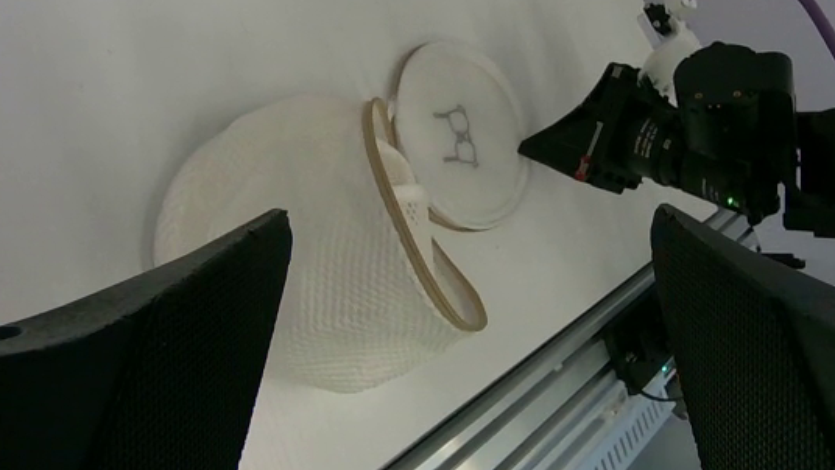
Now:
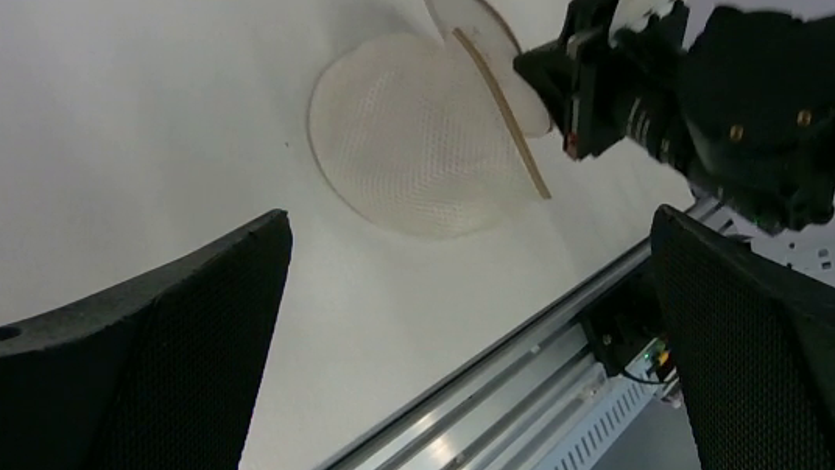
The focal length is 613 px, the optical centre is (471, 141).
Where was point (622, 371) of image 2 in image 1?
[642, 389]
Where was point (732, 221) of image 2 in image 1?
[748, 231]
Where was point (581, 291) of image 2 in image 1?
[605, 305]
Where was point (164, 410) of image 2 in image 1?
on the gripper
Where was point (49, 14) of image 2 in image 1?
[63, 9]
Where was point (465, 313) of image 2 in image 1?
[490, 332]
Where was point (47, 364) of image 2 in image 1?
on the gripper
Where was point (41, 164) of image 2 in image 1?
[53, 178]
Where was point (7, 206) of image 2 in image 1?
[16, 225]
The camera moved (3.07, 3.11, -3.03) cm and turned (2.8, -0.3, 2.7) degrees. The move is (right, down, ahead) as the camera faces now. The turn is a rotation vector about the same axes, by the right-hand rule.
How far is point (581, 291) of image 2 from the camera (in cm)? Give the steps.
Match in image 1: (605, 305)
Lens distortion: small
Corrected for the turn = (605, 305) rotated by (-2.8, 0.3, -2.7) degrees = (619, 331)
Disparity in y = 331 - 291 = 40 px
Pixels from centre = 331 - 141 = 190 px
Depth = (focal length * move down - pixels from centre * move ahead) / disparity = (613 * 3.11 - 190 * (-3.03)) / 40 = (1906.43 - (-575.7)) / 40 = 2482.13 / 40 = 62.1 cm
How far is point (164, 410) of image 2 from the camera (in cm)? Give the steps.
Match in image 1: it moves with the camera, so can't triangulate
Estimated depth ≈ 8.8 cm
